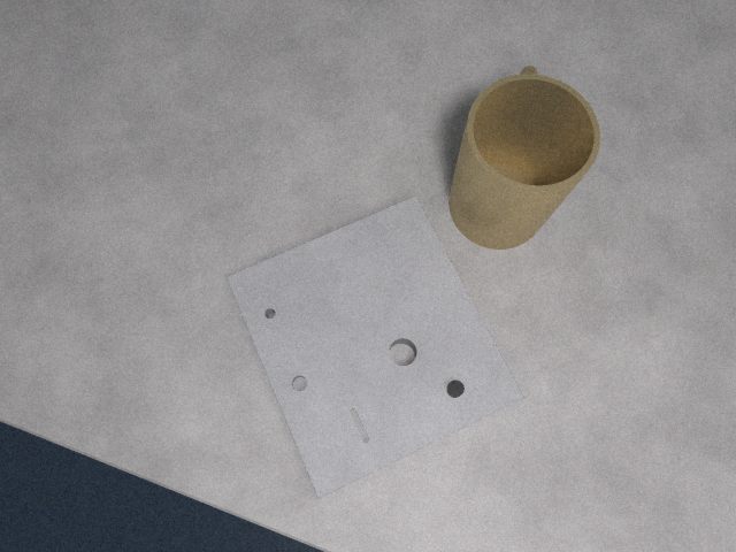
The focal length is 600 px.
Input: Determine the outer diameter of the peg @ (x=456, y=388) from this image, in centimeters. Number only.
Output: 1
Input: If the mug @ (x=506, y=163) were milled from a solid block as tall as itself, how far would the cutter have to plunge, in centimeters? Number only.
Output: 11
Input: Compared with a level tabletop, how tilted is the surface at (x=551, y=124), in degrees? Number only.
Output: 88
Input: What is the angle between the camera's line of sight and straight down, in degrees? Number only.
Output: 18
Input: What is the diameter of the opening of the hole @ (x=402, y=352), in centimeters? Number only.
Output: 2
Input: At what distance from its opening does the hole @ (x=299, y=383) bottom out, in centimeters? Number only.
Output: 1
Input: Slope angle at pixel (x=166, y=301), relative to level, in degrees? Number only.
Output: 0
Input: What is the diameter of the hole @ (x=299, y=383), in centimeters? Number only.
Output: 1
